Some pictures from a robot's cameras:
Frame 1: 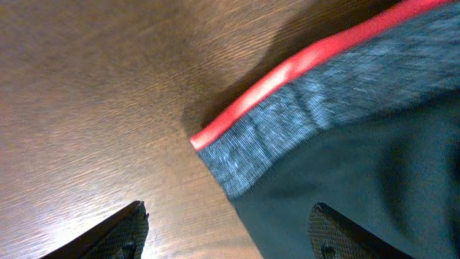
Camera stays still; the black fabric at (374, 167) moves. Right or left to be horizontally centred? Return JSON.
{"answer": "left"}
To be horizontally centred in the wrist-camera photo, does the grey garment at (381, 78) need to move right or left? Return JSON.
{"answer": "left"}
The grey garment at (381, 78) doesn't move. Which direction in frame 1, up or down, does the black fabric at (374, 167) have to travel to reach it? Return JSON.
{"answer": "up"}
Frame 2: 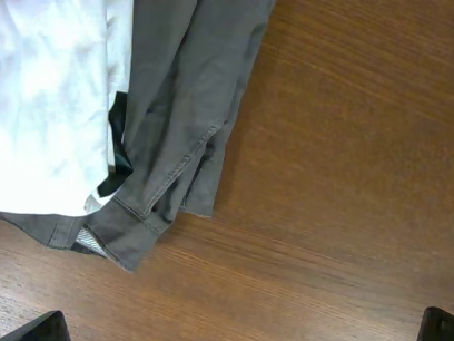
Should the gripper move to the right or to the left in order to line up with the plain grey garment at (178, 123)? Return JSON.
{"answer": "left"}
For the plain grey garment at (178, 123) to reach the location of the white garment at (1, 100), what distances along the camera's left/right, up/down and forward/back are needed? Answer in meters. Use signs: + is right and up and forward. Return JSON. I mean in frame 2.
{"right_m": -0.093, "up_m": 0.003, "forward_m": -0.045}
